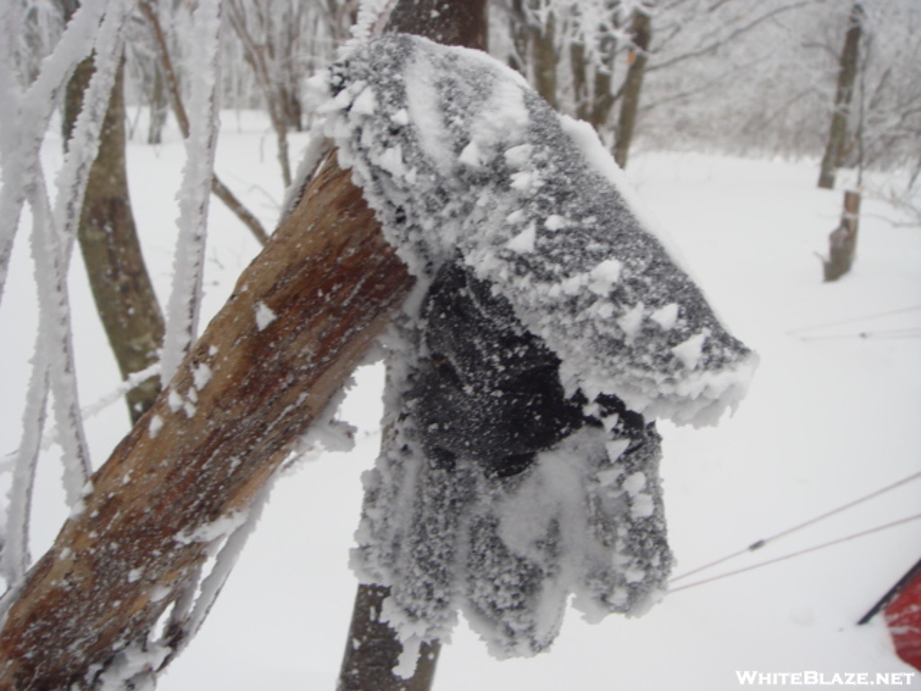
Prompt: If I'm looking through this camera, how far away is the ice-covered glove? Use centimetres. Answer in JSON.
Response: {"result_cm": 25.1}

Prompt: Can you tell me whether the ice-coated twig at (58, 343) or the point at (163, 419) is closer to the camera? Answer in JSON.
Response: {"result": "point at (163, 419)"}

Prompt: From where this photo was taken, how far away is the point at (566, 544)? Use centimetres. Answer in JSON.
Response: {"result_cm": 28.0}

Prompt: Is the gap between the camera and the point at (193, 184) smaller than 10cm? Answer in JSON.
Response: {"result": false}

Prompt: What's the distance from my viewpoint to the point at (429, 239)? Use centimetres. Answer in JSON.
Response: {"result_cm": 25.1}

